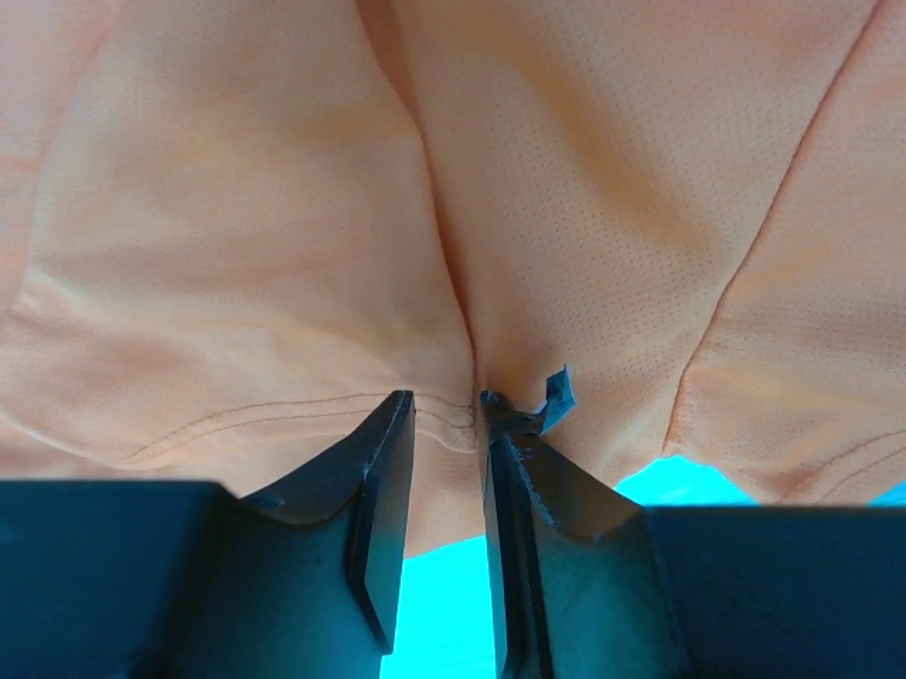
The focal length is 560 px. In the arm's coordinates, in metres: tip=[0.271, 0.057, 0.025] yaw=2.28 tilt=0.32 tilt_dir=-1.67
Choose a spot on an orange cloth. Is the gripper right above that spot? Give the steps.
Orange cloth: at (285, 211)
Spot straight below the gripper: (457, 370)
Error right in the image ≈ -0.045 m
Error up in the image ≈ 0.045 m
Image right, in the arm's axes = (cos(yaw), sin(yaw)) = (cos(2.28), sin(2.28)) = (-0.651, 0.759)
Image up, in the arm's axes = (-sin(yaw), cos(yaw)) = (-0.759, -0.651)
Move = error right * image right + error up * image up = -0.045 * (-0.651, 0.759) + 0.045 * (-0.759, -0.651) = (-0.005, -0.063) m
Goal = tip + move = (0.271, 0.057) + (-0.005, -0.063) = (0.266, -0.006) m
Length of the move = sqrt((-0.005)^2 + (-0.063)^2) = 0.063 m
Lined up (within 0.02 m)? 0.063 >= 0.02, so no
